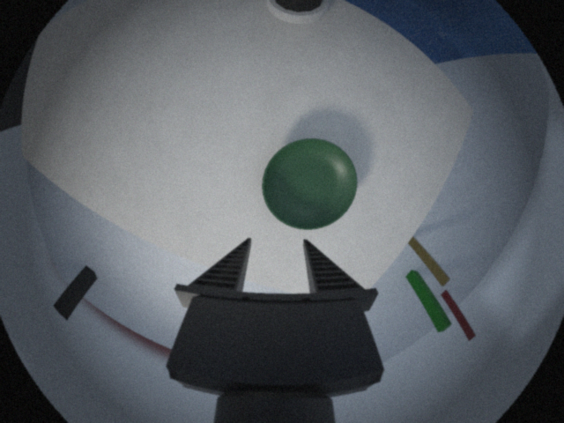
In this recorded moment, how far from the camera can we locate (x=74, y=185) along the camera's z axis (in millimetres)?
265

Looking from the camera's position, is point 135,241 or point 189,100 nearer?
point 189,100

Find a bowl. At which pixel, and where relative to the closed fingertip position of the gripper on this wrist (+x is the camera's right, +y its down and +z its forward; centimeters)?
(309, 183), offset (4.6, -6.9, 10.9)

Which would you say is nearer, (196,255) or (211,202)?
(211,202)

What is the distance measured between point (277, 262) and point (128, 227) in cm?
34.2

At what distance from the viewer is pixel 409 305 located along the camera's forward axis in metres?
1.980

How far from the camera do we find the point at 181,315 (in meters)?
2.007

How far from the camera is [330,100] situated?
22.5 centimetres

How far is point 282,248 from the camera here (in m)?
0.336

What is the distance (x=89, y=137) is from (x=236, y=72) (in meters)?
0.349

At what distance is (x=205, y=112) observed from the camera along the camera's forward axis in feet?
0.753

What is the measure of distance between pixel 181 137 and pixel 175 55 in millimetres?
138

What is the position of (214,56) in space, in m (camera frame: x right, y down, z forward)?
(-0.097, -0.222, 0.191)

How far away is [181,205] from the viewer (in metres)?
0.296

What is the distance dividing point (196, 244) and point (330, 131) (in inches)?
12.12

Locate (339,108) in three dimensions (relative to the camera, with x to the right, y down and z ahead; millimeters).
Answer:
(82, -146, 230)

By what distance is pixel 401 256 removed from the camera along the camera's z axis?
5.024ft

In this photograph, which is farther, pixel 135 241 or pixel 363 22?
pixel 135 241
